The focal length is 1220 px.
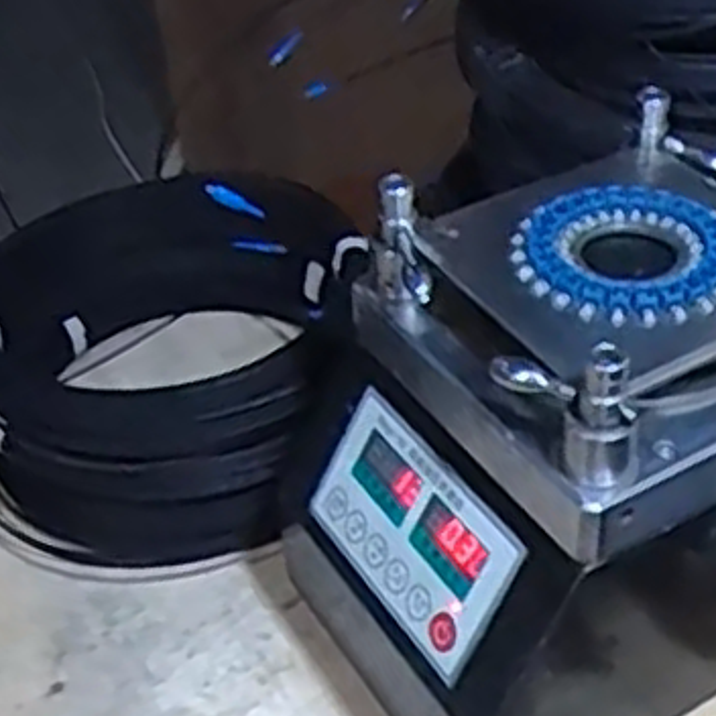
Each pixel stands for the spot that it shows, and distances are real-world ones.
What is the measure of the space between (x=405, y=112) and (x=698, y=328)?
110.7 centimetres

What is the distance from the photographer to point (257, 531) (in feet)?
2.78

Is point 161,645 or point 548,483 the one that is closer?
point 548,483

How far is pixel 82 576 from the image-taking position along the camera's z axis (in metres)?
0.84

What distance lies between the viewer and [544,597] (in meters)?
0.58

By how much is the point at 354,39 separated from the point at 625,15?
2.237ft

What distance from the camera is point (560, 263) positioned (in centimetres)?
61.4

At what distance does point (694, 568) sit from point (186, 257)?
1.630 feet

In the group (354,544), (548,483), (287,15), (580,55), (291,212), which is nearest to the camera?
(548,483)

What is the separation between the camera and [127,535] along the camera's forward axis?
835mm

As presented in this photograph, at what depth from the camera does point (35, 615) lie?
822mm

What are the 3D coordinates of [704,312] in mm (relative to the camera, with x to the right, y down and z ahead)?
(168, -22, 579)

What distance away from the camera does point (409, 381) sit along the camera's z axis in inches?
26.44

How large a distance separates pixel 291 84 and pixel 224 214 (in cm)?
66.8

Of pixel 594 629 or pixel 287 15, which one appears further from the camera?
pixel 287 15

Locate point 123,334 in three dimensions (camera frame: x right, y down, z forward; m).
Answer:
(-0.197, -0.020, 1.049)

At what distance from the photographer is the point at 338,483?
0.69 meters

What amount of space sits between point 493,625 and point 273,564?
27.9cm

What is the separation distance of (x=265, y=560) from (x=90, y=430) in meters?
0.15

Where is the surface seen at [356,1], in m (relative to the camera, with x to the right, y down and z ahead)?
(0.000, -0.412, 1.415)

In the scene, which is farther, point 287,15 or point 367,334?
point 287,15

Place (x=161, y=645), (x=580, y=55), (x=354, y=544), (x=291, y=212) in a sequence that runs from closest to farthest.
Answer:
(x=354, y=544) < (x=161, y=645) < (x=580, y=55) < (x=291, y=212)

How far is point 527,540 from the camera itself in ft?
1.93
